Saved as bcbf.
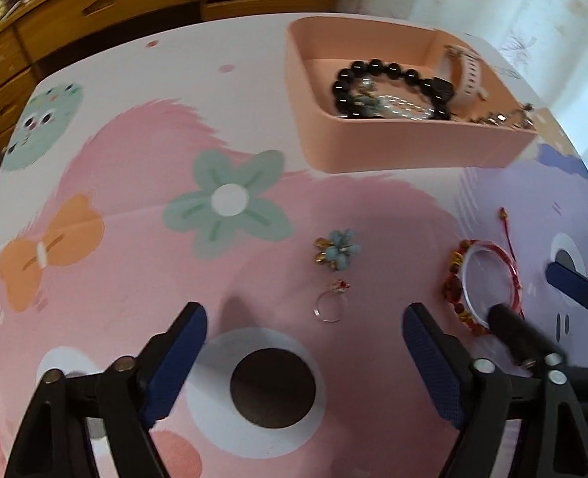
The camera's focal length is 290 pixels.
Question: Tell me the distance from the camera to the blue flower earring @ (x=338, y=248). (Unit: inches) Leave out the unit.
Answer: 5.5

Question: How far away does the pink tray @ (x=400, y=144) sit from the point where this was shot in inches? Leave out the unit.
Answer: 5.9

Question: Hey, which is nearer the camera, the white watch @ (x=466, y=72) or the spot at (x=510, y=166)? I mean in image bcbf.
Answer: white watch @ (x=466, y=72)

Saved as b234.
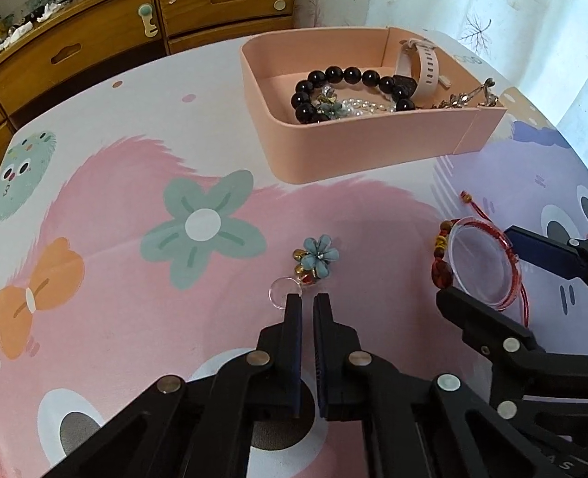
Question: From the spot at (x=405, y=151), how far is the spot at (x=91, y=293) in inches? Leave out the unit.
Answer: 8.4

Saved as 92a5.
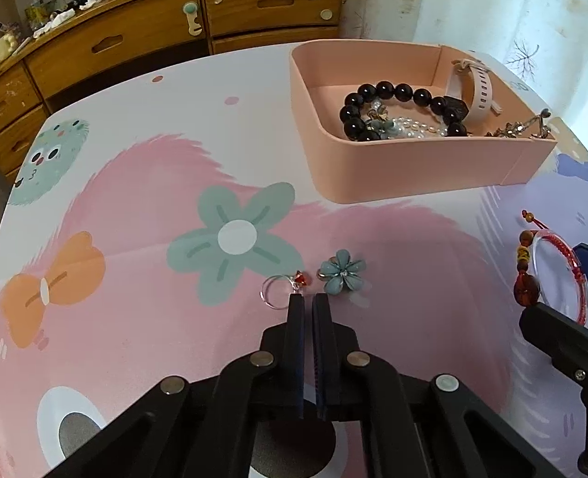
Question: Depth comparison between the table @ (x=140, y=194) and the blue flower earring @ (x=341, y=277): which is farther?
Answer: table

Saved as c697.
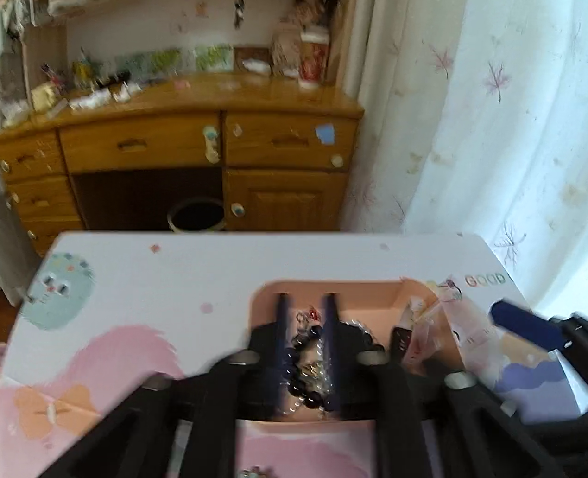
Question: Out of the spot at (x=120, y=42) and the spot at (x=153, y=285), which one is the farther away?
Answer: spot at (x=120, y=42)

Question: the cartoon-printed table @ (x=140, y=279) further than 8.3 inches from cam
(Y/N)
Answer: Y

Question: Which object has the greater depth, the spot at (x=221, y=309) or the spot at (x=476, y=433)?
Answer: spot at (x=221, y=309)

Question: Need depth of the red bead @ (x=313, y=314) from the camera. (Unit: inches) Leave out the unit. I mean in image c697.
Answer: 10.7

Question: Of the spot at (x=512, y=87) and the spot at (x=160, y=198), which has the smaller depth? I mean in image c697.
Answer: spot at (x=512, y=87)

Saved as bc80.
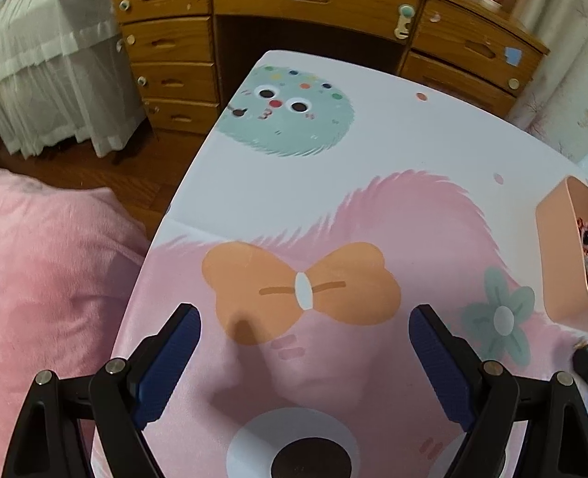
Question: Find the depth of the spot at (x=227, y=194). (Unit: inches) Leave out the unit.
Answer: 7.0

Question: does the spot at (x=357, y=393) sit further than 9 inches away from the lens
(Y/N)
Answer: N

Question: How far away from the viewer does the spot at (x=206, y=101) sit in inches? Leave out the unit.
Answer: 32.1

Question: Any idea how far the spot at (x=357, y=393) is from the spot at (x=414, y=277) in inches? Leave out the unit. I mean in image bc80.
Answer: 3.0

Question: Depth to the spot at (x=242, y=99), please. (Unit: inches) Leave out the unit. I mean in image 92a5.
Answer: 8.4

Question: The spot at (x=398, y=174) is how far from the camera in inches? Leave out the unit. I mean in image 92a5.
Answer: 5.6

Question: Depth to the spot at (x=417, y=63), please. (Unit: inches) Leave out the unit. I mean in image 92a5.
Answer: 8.0

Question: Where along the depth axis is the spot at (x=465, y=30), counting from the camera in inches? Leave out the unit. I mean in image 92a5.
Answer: 12.1

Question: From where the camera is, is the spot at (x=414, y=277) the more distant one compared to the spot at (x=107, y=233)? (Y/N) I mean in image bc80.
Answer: N

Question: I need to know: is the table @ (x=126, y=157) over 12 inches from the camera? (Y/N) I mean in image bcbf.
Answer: N

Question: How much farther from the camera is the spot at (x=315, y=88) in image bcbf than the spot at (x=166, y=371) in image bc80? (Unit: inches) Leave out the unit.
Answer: 4.6

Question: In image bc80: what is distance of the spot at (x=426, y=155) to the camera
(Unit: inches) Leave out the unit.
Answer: 8.2

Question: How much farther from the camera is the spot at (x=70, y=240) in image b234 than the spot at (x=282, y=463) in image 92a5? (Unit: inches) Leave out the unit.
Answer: 2.1

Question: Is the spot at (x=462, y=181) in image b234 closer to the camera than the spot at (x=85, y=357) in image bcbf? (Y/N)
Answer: N

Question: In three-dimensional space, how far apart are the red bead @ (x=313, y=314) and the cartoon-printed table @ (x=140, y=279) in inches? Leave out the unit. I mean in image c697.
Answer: 7.6

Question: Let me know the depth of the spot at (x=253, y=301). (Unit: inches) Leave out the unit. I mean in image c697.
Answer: 9.1

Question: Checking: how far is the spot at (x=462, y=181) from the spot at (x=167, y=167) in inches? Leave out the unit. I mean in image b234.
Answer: 8.2

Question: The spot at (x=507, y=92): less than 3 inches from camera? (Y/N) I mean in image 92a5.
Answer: N

